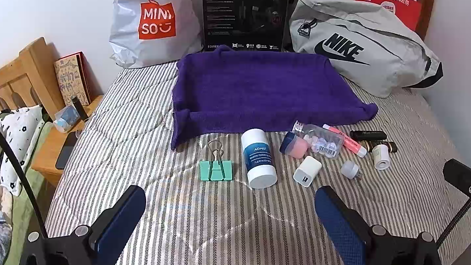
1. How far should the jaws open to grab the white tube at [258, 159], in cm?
Roughly 3.5 cm.
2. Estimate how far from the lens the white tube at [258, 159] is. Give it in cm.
Roughly 24.5 cm.
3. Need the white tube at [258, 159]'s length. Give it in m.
Roughly 0.082 m.
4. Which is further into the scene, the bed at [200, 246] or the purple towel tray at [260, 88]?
The purple towel tray.
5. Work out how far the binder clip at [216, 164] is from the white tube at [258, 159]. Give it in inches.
Roughly 2.2 in.
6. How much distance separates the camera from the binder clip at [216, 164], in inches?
Roughly 10.3 in.
